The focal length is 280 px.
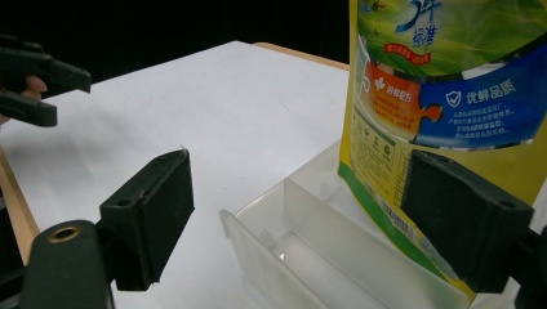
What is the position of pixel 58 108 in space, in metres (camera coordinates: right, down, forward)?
(-0.344, -0.073, 0.446)

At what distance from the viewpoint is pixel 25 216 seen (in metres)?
0.272

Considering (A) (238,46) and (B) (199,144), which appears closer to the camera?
(B) (199,144)

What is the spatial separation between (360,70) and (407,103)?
42 millimetres

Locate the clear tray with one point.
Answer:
[310, 258]

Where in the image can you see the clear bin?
(336, 258)

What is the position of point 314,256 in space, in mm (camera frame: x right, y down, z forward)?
(33, 82, 224)

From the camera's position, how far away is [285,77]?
504mm

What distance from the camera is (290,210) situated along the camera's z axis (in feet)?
0.748

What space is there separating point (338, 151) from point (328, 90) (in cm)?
23.0

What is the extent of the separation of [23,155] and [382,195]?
0.422m

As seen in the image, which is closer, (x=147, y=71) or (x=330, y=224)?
(x=330, y=224)

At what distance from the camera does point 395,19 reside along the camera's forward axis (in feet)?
0.505

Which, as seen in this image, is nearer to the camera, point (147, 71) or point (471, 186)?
point (471, 186)

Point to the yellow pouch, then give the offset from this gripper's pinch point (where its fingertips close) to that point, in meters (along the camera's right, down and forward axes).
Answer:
(444, 97), offset (0.082, -0.037, 0.035)

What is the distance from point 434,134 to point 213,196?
20.2 cm

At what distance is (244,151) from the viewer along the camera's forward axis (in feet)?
1.106

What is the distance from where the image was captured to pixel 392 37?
15.9cm

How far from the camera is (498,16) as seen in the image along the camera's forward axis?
0.383 ft

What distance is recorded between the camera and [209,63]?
577 mm
